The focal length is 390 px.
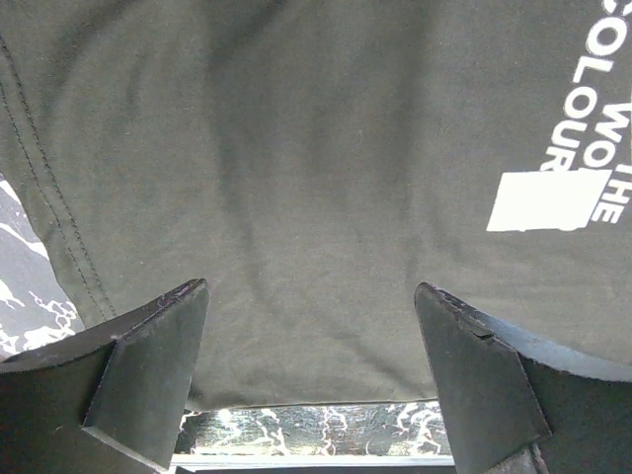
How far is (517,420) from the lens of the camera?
0.252ft

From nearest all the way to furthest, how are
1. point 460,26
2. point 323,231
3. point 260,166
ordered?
point 460,26
point 260,166
point 323,231

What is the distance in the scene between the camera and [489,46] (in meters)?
0.142

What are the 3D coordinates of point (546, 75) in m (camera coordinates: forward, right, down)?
(0.149, 0.089, -0.064)

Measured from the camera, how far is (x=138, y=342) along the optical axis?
0.298ft

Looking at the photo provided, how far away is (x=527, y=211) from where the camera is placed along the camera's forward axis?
0.186 metres

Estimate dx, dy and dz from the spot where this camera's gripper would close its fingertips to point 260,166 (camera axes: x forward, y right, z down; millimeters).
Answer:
(20, -23, -52)

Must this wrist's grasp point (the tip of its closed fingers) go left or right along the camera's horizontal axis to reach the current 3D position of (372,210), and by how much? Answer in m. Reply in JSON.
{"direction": "right", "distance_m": 0.028}

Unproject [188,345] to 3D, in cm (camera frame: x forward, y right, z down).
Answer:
(12.5, -4.2, 3.4)

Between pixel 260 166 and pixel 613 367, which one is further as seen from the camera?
pixel 260 166

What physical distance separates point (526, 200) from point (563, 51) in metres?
0.065

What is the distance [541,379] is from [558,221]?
0.149m

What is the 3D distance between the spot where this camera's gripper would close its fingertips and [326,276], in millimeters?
59

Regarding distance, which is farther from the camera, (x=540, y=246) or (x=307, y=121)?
(x=540, y=246)

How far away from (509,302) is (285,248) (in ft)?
0.441

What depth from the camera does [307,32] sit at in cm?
13.8

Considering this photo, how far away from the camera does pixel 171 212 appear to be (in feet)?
0.598

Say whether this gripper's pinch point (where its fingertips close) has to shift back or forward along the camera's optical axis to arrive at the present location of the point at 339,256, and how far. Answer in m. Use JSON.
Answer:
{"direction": "forward", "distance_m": 0.051}

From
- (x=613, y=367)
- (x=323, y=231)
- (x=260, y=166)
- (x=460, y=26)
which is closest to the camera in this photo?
(x=613, y=367)

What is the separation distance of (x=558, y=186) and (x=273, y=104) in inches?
5.34

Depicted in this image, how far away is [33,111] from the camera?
152 millimetres

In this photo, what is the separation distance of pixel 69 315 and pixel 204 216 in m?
0.113

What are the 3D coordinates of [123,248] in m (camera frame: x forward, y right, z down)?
(0.194, -0.098, 0.004)

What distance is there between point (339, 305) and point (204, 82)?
13.5cm

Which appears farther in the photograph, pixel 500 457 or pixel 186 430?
pixel 186 430

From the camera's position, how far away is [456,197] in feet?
0.591

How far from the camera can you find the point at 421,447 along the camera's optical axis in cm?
32.8
